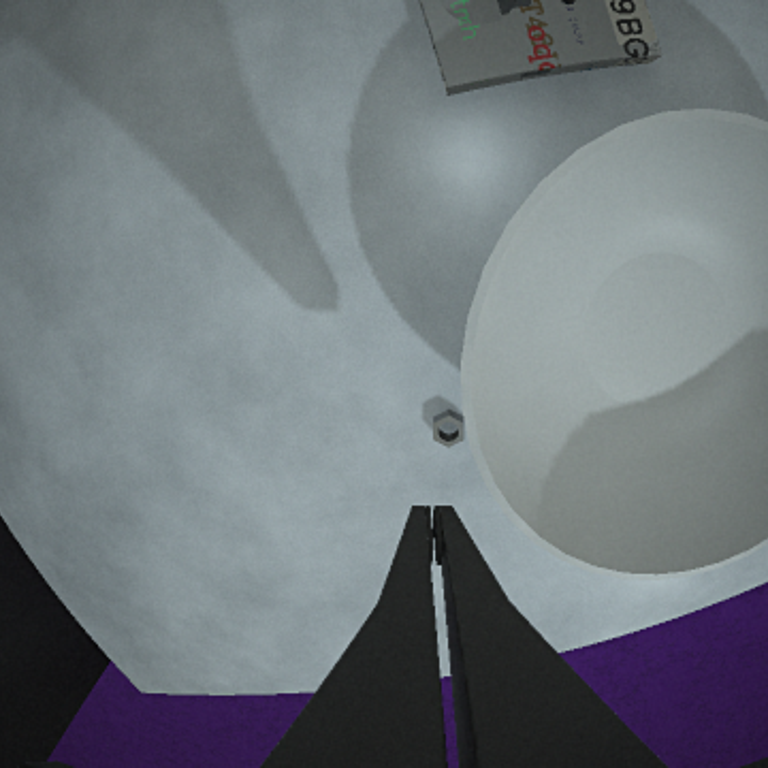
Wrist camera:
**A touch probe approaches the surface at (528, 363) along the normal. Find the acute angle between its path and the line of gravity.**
45°

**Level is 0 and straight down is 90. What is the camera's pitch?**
67°

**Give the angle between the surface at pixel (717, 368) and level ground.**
6°

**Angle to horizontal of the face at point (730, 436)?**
44°

